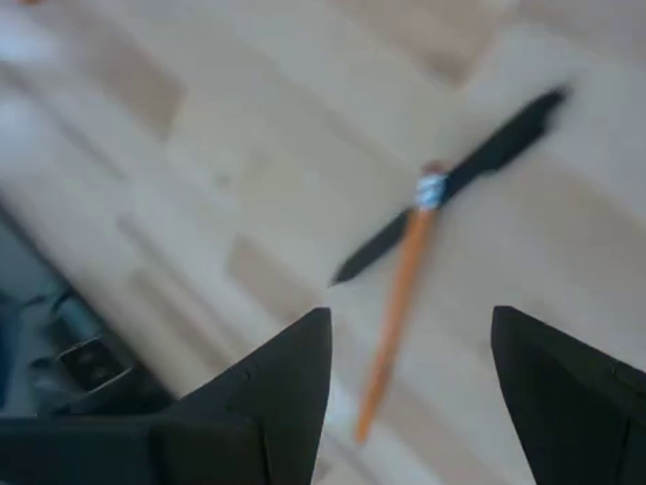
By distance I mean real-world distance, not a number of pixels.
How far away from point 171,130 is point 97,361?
20.4cm

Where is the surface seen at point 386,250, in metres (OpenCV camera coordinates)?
(0.032, 0.004, 0.220)

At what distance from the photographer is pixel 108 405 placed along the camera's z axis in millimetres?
364

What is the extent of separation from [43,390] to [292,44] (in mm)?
336

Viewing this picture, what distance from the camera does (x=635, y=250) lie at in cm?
16.0

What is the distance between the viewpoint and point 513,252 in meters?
0.19

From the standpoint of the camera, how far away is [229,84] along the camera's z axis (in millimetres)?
256

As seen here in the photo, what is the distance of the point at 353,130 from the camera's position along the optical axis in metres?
0.22

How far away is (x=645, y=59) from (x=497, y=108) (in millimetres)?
53

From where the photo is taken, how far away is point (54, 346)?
390mm

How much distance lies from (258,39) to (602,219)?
18.6 cm

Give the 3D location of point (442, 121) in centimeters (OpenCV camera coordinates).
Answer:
(5.3, -5.3, 19.1)

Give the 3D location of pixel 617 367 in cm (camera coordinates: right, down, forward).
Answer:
(4.8, 2.0, 6.8)

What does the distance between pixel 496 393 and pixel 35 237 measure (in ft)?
1.40

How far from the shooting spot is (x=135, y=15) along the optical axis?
11.19 inches

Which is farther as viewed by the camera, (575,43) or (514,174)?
(514,174)

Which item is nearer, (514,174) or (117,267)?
(514,174)

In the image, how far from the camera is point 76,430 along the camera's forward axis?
0.04m

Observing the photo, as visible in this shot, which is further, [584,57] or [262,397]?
[584,57]

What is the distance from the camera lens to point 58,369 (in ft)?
1.20

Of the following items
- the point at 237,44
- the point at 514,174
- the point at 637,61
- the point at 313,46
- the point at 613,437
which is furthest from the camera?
the point at 237,44

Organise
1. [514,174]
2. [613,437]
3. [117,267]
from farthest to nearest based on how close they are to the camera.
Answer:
[117,267] → [514,174] → [613,437]

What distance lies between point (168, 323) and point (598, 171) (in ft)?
1.01
